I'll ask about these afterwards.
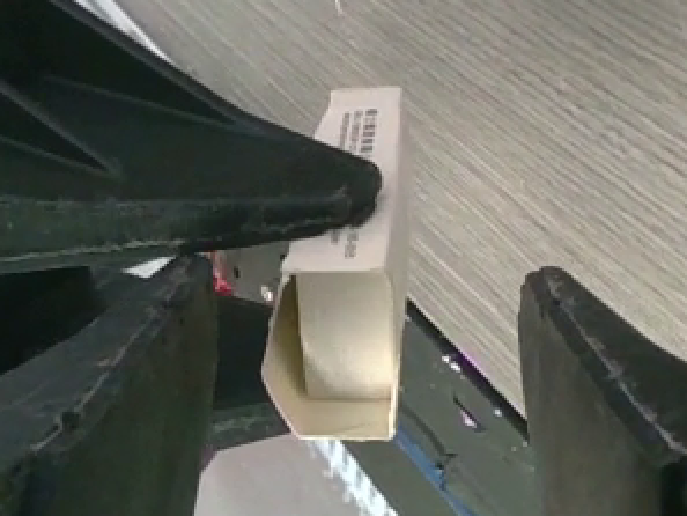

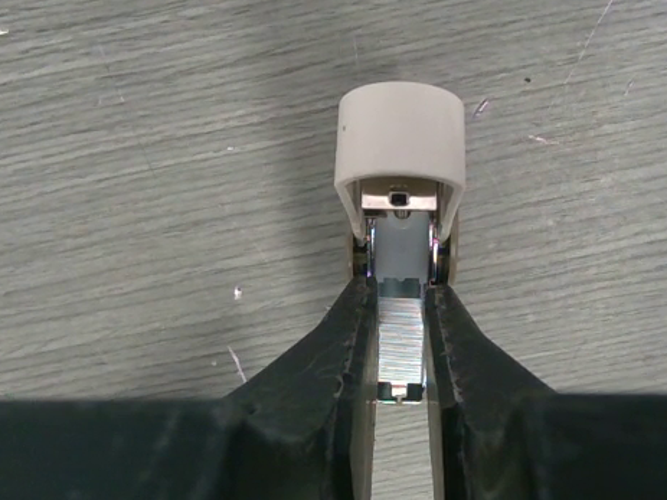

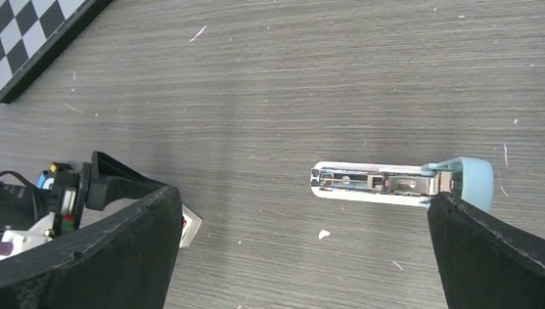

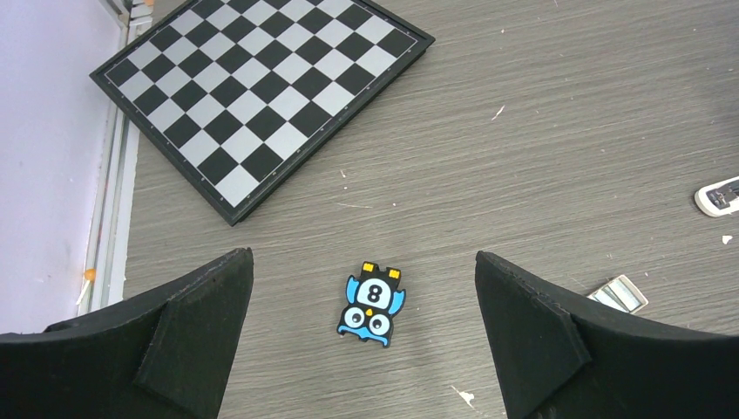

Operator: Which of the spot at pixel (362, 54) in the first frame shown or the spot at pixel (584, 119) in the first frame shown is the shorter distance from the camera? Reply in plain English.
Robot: Looks like the spot at pixel (584, 119) in the first frame shown.
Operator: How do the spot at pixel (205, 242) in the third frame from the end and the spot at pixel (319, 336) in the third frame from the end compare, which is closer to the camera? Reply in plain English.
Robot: The spot at pixel (319, 336) in the third frame from the end sits closer.
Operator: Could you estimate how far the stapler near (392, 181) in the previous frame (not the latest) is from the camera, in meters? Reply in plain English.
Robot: Depth: 0.296 meters.
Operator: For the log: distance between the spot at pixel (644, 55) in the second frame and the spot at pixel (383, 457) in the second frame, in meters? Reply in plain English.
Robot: roughly 0.139 meters
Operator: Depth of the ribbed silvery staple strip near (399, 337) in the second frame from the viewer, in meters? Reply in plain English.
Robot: Around 0.150 meters.
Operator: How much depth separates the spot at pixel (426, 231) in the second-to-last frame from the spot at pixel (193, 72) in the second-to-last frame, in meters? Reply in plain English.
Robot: 0.129 meters farther.
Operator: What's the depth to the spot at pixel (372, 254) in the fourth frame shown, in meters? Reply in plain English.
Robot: 0.371 meters, roughly.
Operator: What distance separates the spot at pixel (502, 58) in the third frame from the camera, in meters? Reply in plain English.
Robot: Around 0.293 meters.
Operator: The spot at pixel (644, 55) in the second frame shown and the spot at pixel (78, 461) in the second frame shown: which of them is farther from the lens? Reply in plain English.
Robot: My answer is the spot at pixel (644, 55) in the second frame shown.
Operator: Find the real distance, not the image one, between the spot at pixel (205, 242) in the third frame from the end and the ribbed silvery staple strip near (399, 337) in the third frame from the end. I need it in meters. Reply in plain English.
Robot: approx 0.064 meters
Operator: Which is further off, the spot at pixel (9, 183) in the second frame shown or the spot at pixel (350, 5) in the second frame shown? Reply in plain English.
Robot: Looks like the spot at pixel (9, 183) in the second frame shown.
